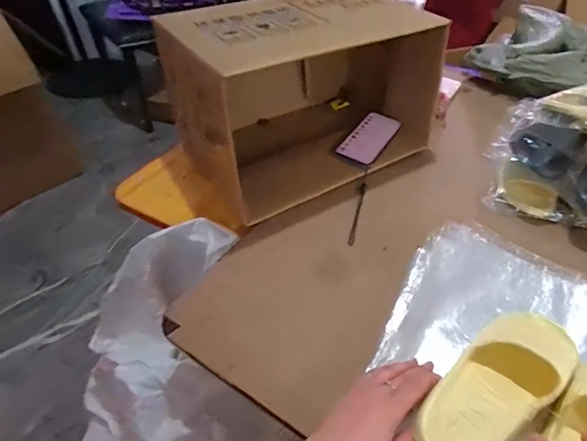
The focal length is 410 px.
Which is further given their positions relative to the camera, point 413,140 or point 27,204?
point 27,204

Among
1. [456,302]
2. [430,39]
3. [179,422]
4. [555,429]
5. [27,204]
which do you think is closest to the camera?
[555,429]

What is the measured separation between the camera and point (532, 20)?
123.2 centimetres

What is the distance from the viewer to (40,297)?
5.033 feet

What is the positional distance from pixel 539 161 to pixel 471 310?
0.29m

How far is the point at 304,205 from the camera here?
70.4cm

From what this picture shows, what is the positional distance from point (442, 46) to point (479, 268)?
401 mm

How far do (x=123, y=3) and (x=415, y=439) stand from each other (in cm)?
211.6

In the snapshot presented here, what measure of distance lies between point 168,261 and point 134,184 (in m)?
0.17

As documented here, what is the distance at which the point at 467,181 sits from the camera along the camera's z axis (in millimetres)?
770

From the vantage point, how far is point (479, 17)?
6.672 ft

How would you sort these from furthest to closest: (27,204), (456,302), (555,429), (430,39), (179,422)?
(27,204)
(430,39)
(179,422)
(456,302)
(555,429)

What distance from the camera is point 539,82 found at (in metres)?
1.01

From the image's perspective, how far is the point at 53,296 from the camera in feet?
5.01

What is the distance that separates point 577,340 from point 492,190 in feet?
0.98

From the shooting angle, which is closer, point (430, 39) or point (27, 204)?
point (430, 39)

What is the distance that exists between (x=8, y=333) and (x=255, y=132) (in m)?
1.08

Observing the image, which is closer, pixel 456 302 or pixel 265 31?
pixel 456 302

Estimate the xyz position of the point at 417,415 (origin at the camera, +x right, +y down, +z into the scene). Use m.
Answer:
(0.134, 0.206, 0.428)

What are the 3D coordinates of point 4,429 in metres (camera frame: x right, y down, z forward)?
(-0.719, 0.530, 1.214)

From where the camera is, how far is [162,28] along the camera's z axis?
66.7cm

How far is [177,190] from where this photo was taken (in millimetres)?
832

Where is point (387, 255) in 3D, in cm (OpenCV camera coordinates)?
(15.3, 5.5, 64.2)
